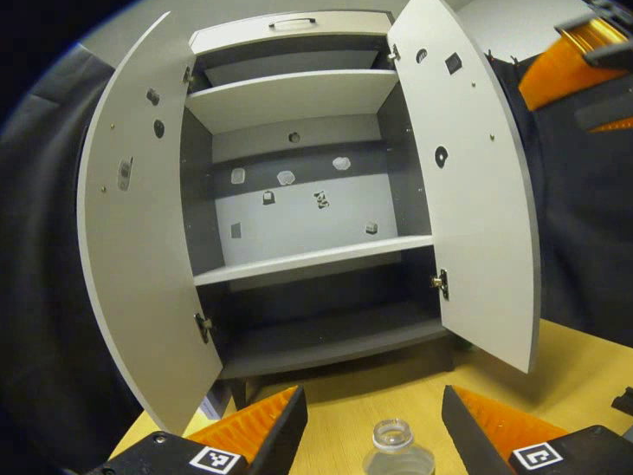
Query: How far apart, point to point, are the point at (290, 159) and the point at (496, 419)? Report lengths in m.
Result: ~0.771 m
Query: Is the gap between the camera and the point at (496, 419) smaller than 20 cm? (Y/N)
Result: Y
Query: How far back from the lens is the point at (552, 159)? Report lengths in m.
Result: ~0.776 m
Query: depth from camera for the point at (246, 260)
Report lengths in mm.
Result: ~736 mm
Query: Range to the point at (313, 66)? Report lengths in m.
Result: ~0.681 m
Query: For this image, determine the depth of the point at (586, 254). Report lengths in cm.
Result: ~75.1 cm
